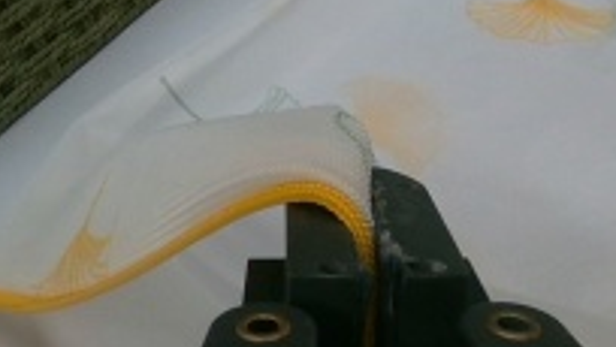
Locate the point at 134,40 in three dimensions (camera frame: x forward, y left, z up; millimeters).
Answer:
(328, 86, 65)

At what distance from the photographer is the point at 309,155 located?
11.9 centimetres

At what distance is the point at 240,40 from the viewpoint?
301mm

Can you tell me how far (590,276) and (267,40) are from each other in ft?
0.57

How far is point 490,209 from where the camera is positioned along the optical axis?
0.21 metres

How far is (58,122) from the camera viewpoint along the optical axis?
305mm

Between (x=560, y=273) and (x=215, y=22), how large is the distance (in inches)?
7.93

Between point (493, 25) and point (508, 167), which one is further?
point (493, 25)

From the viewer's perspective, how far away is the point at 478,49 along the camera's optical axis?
0.830 feet

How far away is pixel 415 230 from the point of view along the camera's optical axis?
90 millimetres

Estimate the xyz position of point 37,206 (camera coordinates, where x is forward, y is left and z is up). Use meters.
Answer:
(0.274, 0.113, -0.014)

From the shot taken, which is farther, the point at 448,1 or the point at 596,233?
the point at 448,1

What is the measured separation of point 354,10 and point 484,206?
12.1cm

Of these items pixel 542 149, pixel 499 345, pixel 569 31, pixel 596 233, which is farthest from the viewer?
pixel 569 31

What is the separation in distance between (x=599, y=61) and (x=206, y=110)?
6.02 inches

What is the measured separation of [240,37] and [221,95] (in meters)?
0.04

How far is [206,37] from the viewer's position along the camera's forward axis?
0.31 metres

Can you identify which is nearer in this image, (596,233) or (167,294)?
(596,233)

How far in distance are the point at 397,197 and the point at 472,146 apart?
0.13 m

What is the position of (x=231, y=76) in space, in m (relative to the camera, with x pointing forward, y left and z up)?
(0.287, 0.033, 0.042)

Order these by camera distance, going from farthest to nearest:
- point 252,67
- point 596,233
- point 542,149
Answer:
point 252,67
point 542,149
point 596,233

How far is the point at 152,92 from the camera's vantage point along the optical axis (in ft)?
0.98

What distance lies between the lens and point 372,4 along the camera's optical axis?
0.29 m
